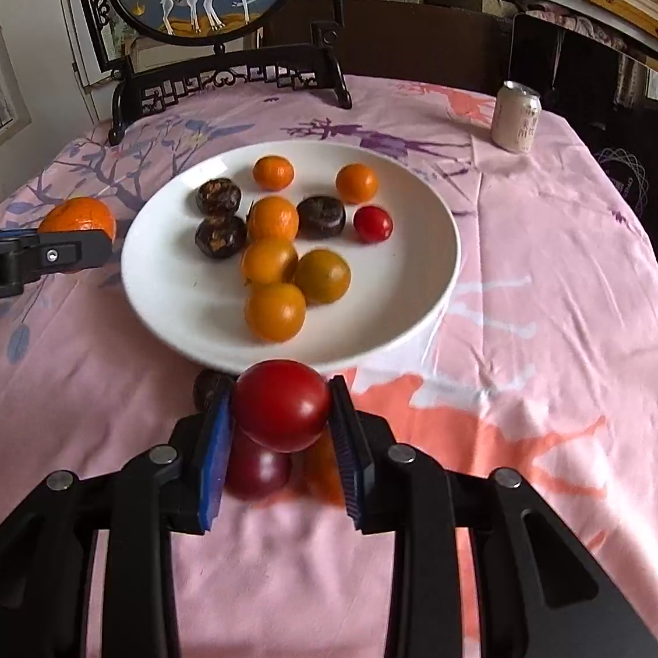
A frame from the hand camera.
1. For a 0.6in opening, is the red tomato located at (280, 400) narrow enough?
no
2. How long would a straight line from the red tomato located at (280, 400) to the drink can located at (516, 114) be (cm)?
46.4cm
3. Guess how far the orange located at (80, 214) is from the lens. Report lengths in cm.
15.4cm
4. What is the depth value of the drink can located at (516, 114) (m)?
0.343m
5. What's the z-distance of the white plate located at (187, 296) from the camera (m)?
0.255m
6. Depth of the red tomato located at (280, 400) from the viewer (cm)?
10.6cm
